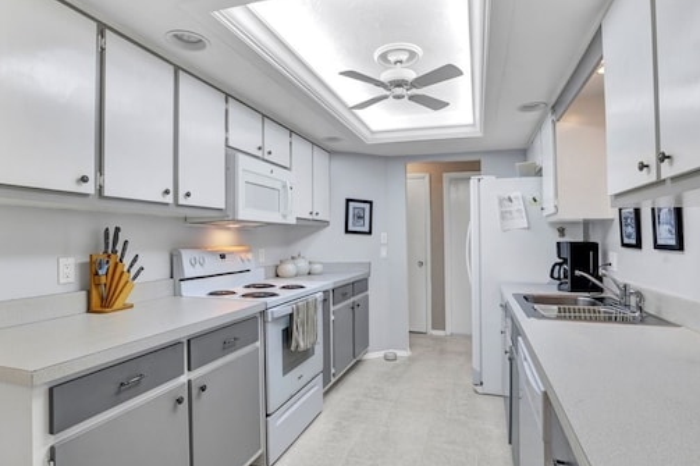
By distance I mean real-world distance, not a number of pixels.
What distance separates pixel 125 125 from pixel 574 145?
2414 millimetres

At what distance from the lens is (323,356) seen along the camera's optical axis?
2.99 metres

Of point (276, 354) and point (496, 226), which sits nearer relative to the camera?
point (276, 354)

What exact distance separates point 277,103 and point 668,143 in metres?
2.16

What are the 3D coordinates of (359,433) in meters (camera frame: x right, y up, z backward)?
(0.06, -1.27, -2.50)

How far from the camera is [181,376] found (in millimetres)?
1536

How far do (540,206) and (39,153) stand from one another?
9.85 feet

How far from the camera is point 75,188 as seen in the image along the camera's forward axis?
1.50 meters

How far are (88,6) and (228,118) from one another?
0.95m

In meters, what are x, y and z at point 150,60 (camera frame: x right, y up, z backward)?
(-0.93, 0.80, -1.86)

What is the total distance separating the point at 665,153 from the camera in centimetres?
102

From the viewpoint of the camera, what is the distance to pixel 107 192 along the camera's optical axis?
1.63 m

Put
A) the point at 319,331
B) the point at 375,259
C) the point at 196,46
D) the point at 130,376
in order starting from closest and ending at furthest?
the point at 130,376 → the point at 196,46 → the point at 319,331 → the point at 375,259

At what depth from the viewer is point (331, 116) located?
2.90 metres

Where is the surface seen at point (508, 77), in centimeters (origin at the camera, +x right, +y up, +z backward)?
(87, 86, -222)

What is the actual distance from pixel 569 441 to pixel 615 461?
0.14 meters

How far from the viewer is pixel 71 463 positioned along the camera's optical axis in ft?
3.62

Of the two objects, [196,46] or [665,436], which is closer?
[665,436]

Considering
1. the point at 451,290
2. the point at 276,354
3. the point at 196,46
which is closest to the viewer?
the point at 196,46

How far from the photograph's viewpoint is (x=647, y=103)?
1.13m

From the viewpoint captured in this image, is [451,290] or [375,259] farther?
[451,290]

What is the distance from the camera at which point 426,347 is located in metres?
4.49

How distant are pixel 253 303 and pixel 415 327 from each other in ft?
11.3
